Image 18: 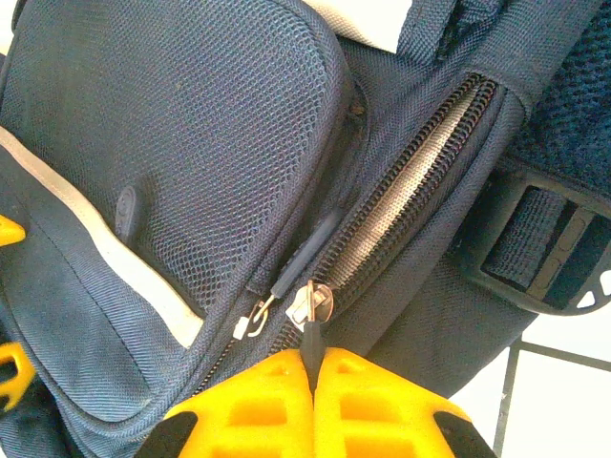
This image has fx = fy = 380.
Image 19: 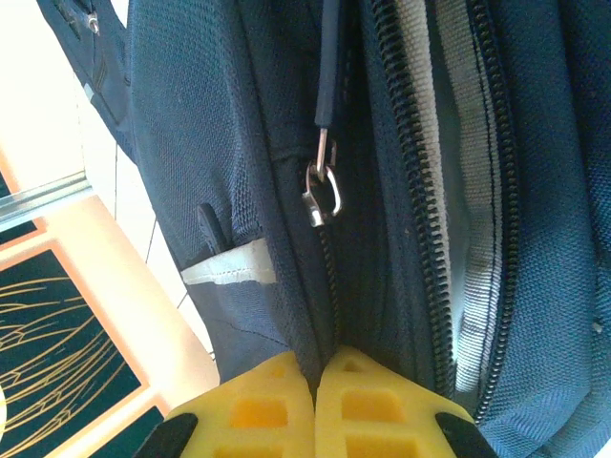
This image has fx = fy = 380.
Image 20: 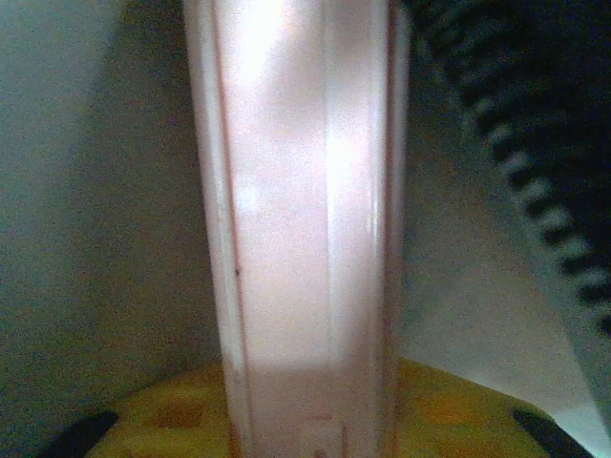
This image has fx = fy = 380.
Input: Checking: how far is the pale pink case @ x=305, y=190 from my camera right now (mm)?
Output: 54mm.
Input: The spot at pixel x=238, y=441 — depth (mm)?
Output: 60mm.
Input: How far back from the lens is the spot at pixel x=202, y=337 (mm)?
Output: 82mm.
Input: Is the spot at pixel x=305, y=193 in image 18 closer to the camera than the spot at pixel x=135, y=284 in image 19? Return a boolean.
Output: True
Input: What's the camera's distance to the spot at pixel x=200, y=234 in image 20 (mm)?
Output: 80mm.
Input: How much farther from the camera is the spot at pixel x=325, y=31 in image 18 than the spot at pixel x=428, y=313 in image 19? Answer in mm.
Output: 22mm.
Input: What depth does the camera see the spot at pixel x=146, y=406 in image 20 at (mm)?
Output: 65mm.
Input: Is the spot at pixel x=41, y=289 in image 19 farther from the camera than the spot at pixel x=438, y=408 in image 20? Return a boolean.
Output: True
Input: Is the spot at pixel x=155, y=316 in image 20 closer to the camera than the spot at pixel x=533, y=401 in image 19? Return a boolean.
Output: True
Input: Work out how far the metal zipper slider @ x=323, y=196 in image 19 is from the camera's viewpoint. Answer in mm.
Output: 77mm.
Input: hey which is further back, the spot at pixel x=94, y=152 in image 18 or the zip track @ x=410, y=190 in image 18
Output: The spot at pixel x=94, y=152 in image 18.
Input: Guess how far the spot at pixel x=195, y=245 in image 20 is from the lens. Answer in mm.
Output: 81mm.
